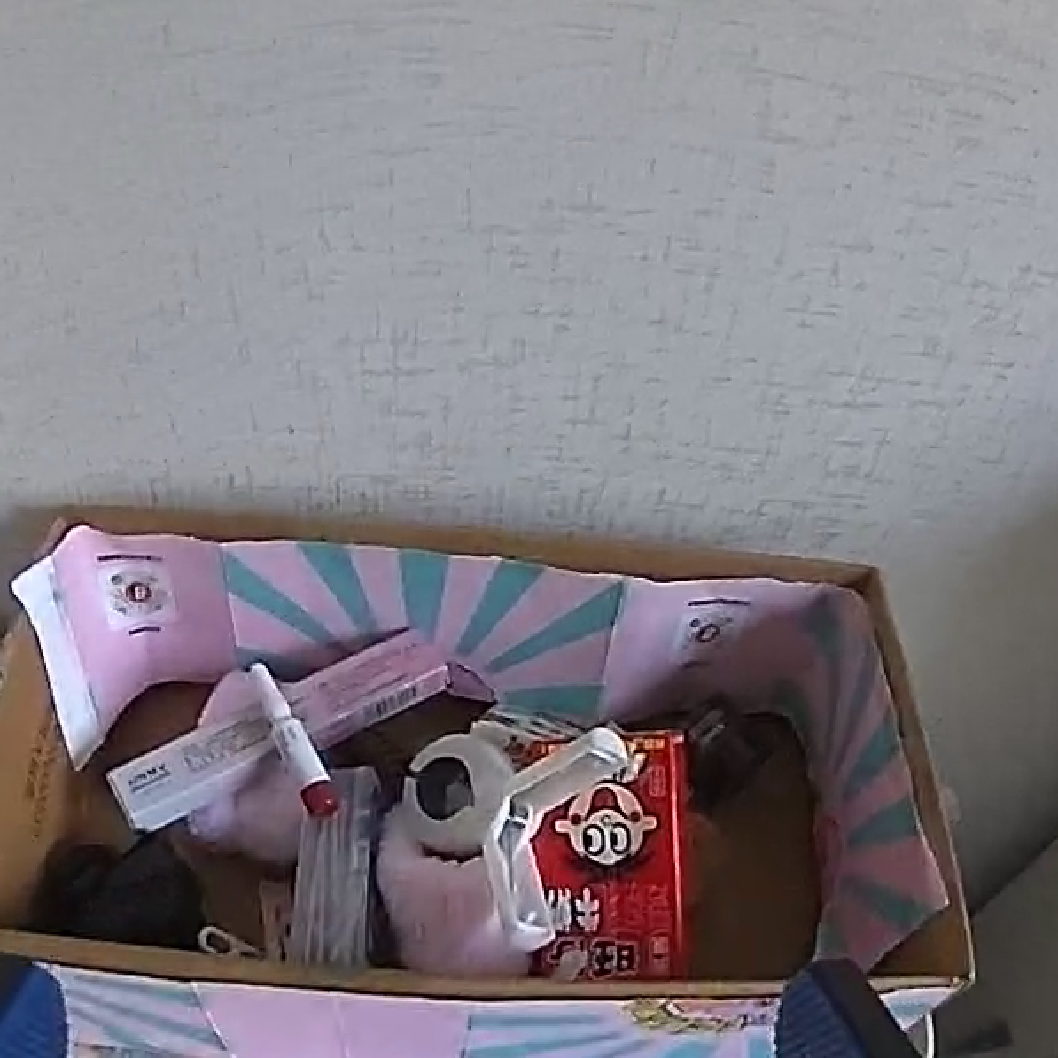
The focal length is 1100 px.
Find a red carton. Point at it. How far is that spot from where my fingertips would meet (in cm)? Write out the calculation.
Where the fingertips would meet: at (428, 981), depth ≈ 12.9 cm
Red carton: at (606, 853), depth ≈ 36.6 cm
Forward = object depth − fingertip depth = 36.6 − 12.9 = 23.7 cm
Right of the fingertips ≈ 6.3 cm
Down from the fingertips ≈ 2.2 cm
Total distance = √(forward² + right² + down²) = √(23.7² + 6.3² + 2.2²) = 24.6 cm
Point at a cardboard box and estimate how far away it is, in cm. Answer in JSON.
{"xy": [390, 1028], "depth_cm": 32.8}
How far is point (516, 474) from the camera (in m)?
0.397
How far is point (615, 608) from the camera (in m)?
0.431
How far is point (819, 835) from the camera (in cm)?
43.8
